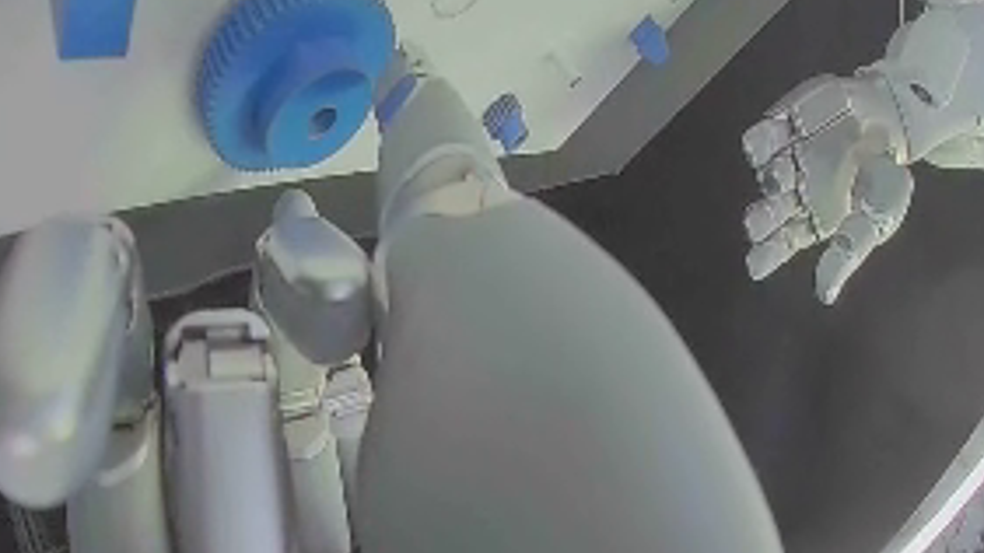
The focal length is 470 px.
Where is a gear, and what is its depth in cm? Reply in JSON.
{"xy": [292, 64], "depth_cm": 11.5}
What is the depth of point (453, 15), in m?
0.168
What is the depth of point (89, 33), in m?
0.062
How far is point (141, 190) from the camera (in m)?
0.136
